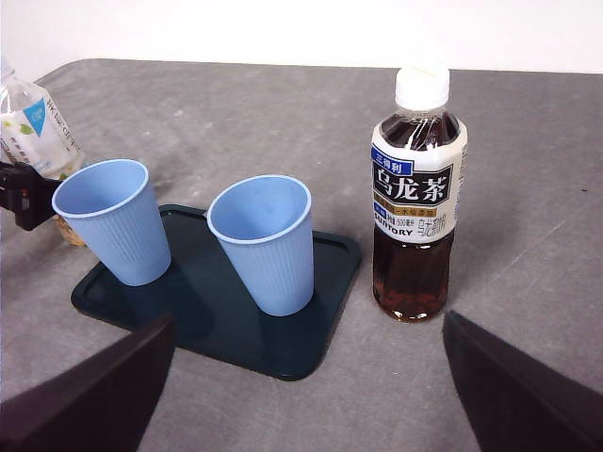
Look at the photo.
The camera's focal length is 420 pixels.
The 3D distance between the spot at pixel (72,146) and the spot at pixel (342,217) comes to 0.291 metres.
For the tray near (320,330) versus the spot at pixel (123,297), the deeper object is the spot at pixel (123,297).
Given the spot at pixel (331,183) and the spot at pixel (72,146), the farther one from the lens is the spot at pixel (331,183).
As far as I can tell, the spot at pixel (512,363) is 0.090 metres from the camera.
The tray near (320,330) lies at a distance from the spot at pixel (331,183) of about 0.212 metres.
distance from the spot at pixel (33,309) to the spot at pixel (123,297) is roughly 0.098 metres
The distance between the lens and the spot at pixel (342,217) is 0.475 metres.
The spot at pixel (505,221) is at a depth of 0.436 metres.
